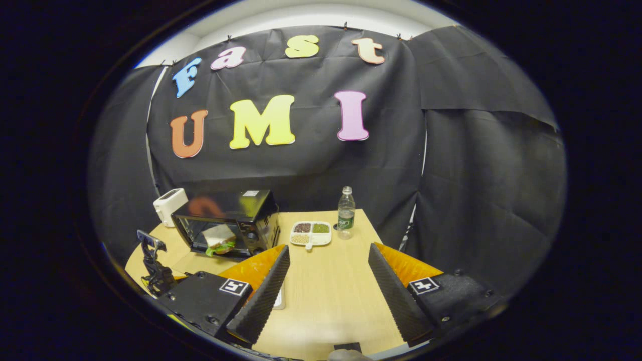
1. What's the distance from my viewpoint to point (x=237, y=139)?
70.3 cm
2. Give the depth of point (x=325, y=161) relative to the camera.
75.9 cm
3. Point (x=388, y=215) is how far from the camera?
88.5 cm
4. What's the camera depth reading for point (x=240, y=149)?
71.5 cm
